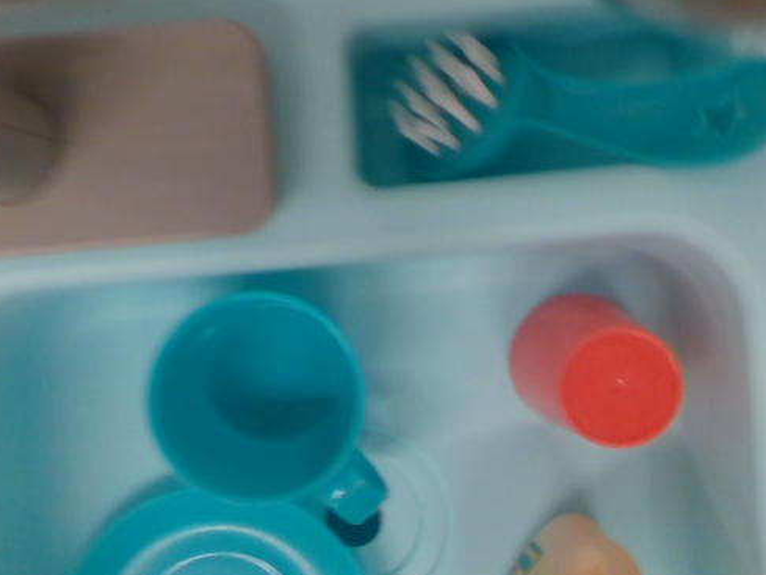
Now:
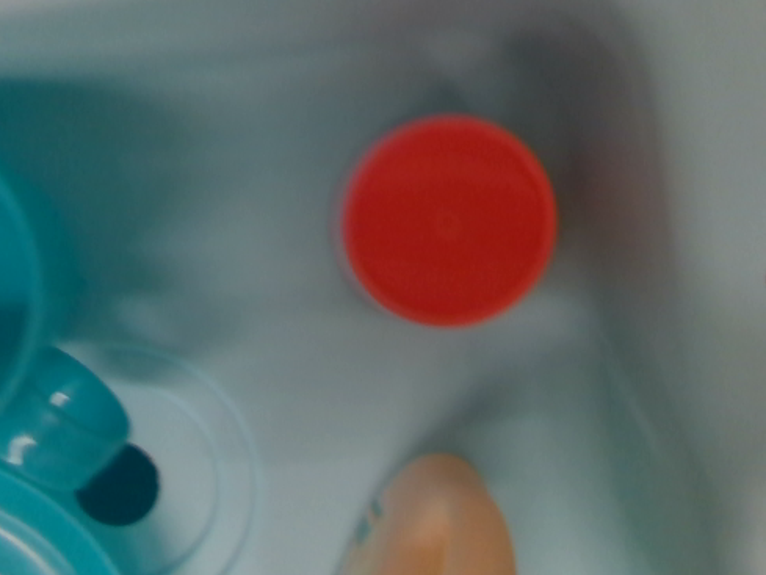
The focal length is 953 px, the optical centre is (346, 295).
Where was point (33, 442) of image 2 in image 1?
[344, 496]
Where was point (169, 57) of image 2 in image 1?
[425, 255]
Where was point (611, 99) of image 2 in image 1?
[714, 316]
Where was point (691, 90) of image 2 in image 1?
[765, 328]
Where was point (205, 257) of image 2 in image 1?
[427, 374]
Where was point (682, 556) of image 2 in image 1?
out of view
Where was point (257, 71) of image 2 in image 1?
[473, 260]
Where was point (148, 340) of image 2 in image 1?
[384, 426]
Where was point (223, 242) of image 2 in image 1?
[439, 365]
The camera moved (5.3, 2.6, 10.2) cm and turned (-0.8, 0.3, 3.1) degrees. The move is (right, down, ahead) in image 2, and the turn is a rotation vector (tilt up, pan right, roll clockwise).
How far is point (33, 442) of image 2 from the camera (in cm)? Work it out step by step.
In image 1: (344, 496)
Lens distortion: small
Without the rotation = (344, 496) rotated by (0.8, -0.3, -3.1) degrees = (350, 482)
Shift in x = 350 - 33 = 317 px
Pixels from centre = 350 - 346 = 4 px
Depth = (focal length * move right - pixels from centre * move ahead) / shift = (953 * 5.3 - 4 * 10.2) / 317 = (5050.9 - 40.8) / 317 = 5010.1 / 317 = 15.8 cm
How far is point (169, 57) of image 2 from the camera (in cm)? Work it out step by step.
In image 1: (425, 255)
Lens distortion: small
Without the rotation = (425, 255) rotated by (0.8, -0.3, -3.1) degrees = (417, 238)
Shift in x = 417 - 169 = 248 px
Pixels from centre = 417 - 346 = 71 px
Depth = (focal length * move right - pixels from centre * move ahead) / shift = (953 * 5.3 - 71 * 10.2) / 248 = (5050.9 - 724.2) / 248 = 4326.7 / 248 = 17.4 cm
